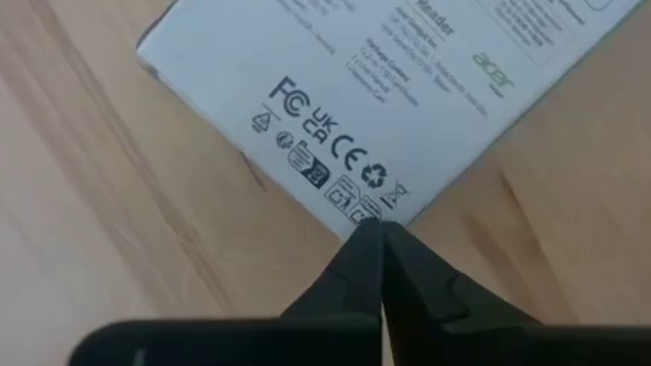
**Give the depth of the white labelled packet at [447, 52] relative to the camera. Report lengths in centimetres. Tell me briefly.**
About 9.3 cm from the camera.

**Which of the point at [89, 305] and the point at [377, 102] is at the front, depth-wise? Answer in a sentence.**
It's the point at [377, 102].

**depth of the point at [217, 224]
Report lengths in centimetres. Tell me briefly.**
12.3 cm, roughly.

